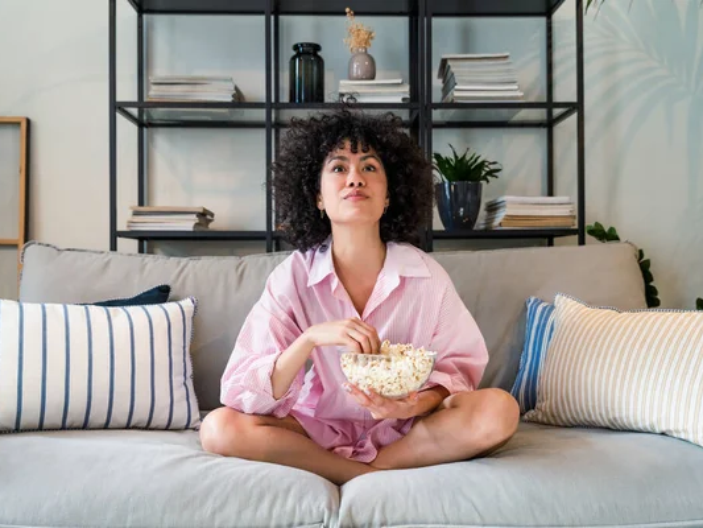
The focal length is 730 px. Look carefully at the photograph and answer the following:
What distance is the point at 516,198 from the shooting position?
2462mm

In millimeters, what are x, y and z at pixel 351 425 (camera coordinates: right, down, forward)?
(0, 371, 1668)

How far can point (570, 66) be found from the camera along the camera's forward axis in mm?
2797

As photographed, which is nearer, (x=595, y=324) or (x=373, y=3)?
(x=595, y=324)

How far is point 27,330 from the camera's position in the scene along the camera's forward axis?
65.3 inches

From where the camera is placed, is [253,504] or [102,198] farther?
[102,198]

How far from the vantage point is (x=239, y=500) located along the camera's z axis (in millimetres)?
1241

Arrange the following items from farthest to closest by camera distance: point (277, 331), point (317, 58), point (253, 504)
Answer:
point (317, 58)
point (277, 331)
point (253, 504)

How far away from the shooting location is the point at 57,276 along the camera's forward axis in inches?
76.8

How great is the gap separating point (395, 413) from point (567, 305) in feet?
2.21

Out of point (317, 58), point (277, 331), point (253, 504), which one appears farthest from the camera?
point (317, 58)

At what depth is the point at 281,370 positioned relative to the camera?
149 centimetres

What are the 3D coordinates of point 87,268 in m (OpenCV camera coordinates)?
(-0.72, 0.01, 1.98)

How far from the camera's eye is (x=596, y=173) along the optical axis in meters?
2.80

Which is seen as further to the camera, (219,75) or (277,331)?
(219,75)

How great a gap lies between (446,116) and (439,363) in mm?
1339

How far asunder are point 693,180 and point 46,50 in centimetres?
252

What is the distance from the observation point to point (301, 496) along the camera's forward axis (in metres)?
1.24

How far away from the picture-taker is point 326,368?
5.49 ft

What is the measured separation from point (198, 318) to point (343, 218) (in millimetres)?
520

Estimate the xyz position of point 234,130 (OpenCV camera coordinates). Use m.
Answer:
(-0.45, -0.52, 2.80)

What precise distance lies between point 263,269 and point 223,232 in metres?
0.54

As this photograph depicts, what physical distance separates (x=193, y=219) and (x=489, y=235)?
40.0 inches
